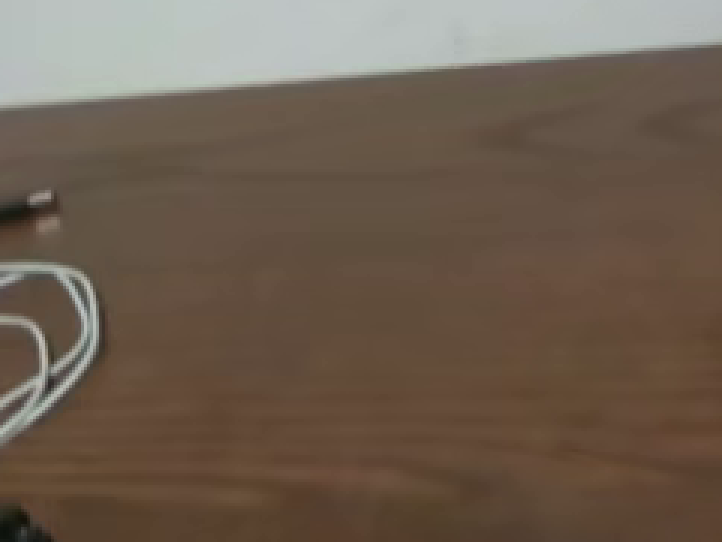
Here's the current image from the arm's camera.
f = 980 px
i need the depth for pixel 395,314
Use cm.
about 41.0 centimetres
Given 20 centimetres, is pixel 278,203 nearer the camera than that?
nope
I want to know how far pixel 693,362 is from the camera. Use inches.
about 13.7 inches
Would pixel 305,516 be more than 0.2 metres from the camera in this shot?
yep
